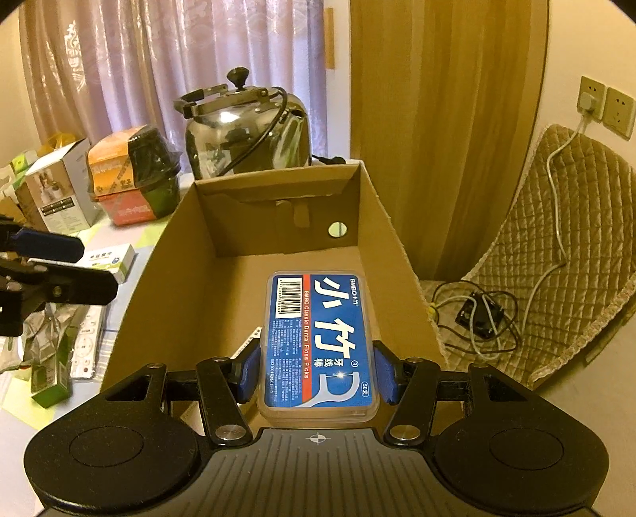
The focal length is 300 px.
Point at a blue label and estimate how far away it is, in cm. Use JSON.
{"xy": [317, 361], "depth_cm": 12.2}
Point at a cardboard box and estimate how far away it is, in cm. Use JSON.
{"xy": [235, 230], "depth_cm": 39.1}
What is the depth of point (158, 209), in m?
0.496
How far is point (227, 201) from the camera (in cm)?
35.7
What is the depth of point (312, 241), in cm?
41.3
